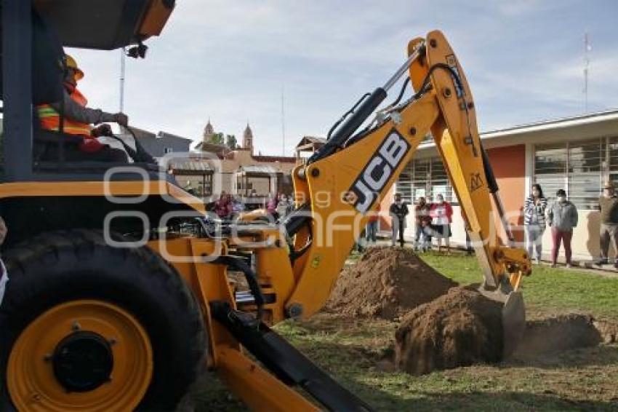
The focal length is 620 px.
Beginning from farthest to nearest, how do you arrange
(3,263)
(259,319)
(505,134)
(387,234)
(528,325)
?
(387,234) → (505,134) → (528,325) → (259,319) → (3,263)

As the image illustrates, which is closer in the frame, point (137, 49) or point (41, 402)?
point (41, 402)

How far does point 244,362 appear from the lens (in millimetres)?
3936

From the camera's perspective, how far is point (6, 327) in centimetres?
316

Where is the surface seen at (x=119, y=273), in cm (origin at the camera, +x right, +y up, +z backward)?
(-100, -36, -329)

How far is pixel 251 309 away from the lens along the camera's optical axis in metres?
4.33

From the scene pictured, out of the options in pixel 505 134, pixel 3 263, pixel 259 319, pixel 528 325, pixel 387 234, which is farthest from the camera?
pixel 387 234

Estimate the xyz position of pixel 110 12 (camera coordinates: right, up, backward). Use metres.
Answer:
(-1.25, 1.22, -3.91)

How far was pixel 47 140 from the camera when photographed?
3555mm

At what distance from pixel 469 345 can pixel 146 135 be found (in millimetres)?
3497

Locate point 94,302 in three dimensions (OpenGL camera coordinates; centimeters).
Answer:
(-114, -51, -329)

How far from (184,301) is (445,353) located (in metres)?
3.12

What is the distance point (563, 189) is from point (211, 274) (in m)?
12.5

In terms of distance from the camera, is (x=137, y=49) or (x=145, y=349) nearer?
(x=145, y=349)

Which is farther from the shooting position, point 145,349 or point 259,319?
point 259,319

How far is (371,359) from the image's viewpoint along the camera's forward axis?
20.0ft

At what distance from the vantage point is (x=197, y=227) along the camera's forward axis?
172 inches

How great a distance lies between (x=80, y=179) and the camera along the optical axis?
341 cm

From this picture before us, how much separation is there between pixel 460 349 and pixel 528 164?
11140mm

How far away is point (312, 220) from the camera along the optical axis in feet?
14.9

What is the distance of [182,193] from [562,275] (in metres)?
9.86

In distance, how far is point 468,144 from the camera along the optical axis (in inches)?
208

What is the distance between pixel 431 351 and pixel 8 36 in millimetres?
4313
